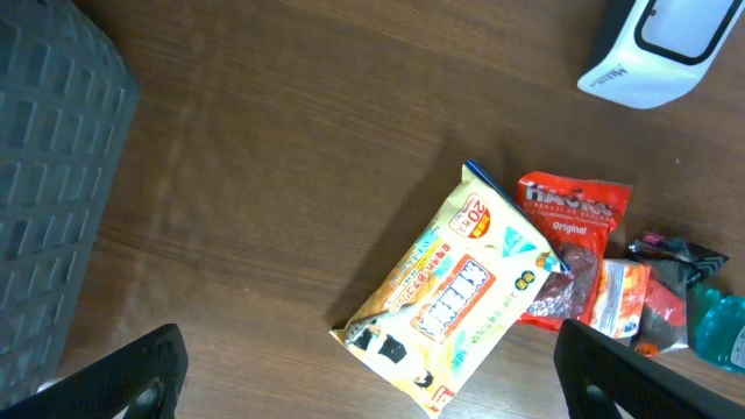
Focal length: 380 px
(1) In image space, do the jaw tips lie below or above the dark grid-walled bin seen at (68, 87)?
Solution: below
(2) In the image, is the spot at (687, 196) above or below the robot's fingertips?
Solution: above
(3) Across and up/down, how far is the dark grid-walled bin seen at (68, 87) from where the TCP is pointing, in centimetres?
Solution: left: 19.4 cm, up: 3.8 cm
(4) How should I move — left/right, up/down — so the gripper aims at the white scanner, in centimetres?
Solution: right: 25.2 cm, up: 6.6 cm
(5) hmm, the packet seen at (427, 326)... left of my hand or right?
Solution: right
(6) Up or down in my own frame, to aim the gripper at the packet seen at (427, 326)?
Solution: down
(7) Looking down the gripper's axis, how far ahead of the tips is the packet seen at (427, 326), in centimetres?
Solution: 19.3 cm
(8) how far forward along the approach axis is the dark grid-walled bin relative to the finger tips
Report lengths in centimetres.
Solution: 17.6 cm
